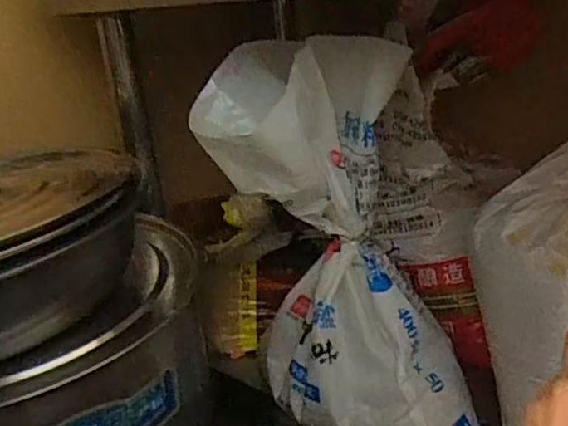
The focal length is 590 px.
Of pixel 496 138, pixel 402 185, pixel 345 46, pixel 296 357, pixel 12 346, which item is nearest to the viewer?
pixel 12 346

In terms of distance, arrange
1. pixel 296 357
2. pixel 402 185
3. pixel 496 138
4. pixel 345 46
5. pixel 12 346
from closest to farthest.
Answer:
pixel 12 346 < pixel 345 46 < pixel 296 357 < pixel 402 185 < pixel 496 138

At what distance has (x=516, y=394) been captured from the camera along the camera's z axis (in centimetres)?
68.2

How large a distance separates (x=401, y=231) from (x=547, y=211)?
23.1cm

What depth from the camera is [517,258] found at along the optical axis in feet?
2.112

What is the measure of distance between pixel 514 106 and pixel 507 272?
0.407 meters

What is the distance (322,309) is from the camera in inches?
28.25

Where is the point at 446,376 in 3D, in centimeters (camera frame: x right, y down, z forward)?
(19.9, 20.0, 72.0)

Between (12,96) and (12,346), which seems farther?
(12,96)

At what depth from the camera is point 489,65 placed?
83.5 centimetres

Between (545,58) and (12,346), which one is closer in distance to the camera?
(12,346)

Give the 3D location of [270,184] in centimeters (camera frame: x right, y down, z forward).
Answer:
(-1.4, -3.0, 63.3)

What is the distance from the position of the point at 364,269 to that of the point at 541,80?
18.19 inches

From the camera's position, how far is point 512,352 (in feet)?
2.235

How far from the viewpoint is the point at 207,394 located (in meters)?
0.809

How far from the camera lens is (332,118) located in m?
0.706

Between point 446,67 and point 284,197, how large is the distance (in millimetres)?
335

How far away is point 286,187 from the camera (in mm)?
631

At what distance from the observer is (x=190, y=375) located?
80.5 centimetres

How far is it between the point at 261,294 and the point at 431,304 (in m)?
0.267

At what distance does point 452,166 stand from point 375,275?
0.848 ft

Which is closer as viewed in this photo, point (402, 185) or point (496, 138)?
point (402, 185)

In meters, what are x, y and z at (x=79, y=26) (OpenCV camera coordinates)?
(-0.274, -0.250, 0.807)
